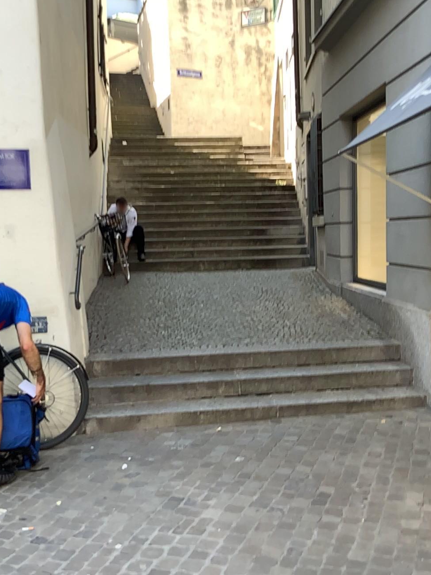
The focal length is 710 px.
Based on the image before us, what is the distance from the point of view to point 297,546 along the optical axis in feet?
10.8

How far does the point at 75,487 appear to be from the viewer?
412 cm

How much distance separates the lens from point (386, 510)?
3619 mm

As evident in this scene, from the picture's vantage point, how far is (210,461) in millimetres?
4452

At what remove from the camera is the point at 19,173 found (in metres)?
4.97

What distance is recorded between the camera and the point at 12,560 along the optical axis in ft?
10.8

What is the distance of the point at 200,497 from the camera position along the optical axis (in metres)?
3.90

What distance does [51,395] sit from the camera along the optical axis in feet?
16.1

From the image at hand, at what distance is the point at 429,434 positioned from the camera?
15.6ft

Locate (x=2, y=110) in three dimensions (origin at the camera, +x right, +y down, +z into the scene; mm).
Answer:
(-1467, -1221, 4915)

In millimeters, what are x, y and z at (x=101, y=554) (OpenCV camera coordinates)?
(-531, 1244, 3327)
